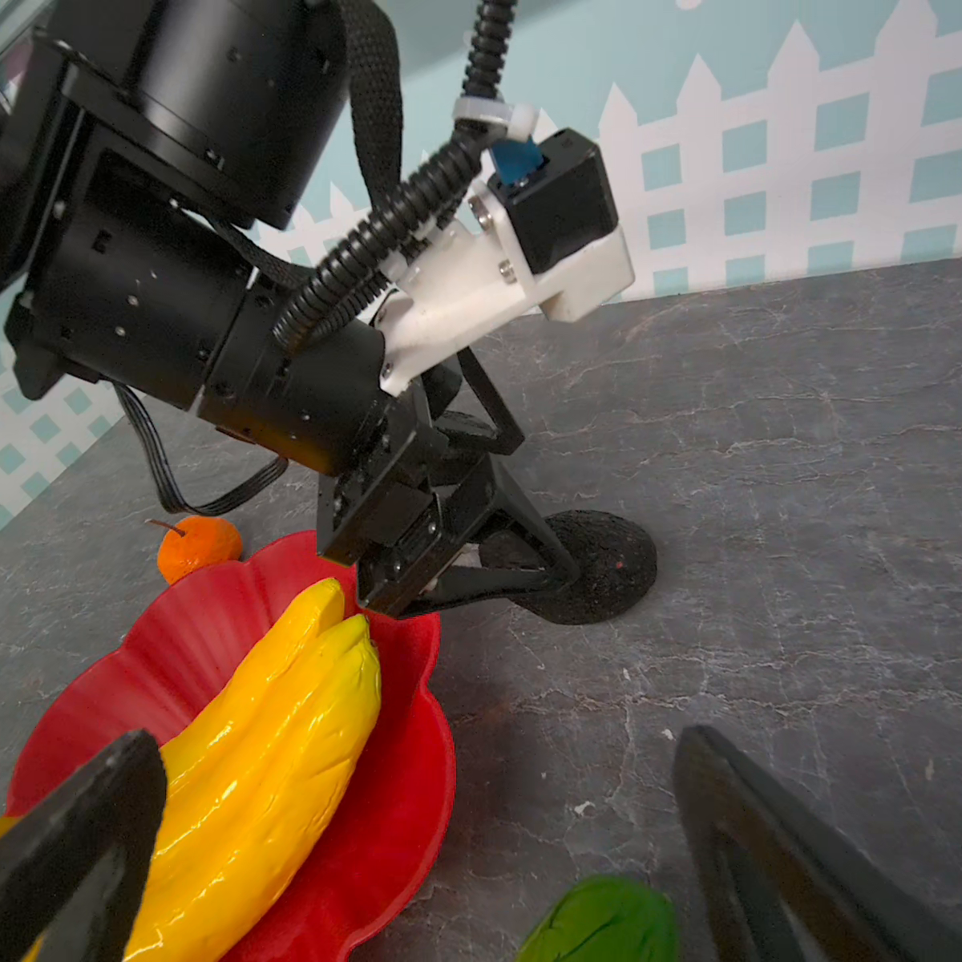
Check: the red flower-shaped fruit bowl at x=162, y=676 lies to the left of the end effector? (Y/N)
Y

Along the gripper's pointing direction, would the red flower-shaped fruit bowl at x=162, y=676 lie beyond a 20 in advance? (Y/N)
N

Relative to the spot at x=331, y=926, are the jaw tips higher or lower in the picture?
higher

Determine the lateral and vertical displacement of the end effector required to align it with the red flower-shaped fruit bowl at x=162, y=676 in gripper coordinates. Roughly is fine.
left: 0.16 m; down: 0.18 m

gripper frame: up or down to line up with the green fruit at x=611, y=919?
down

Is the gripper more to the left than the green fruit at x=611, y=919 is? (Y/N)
Y

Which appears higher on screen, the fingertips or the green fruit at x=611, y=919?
the fingertips

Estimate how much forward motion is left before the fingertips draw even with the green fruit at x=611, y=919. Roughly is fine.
0.03 m

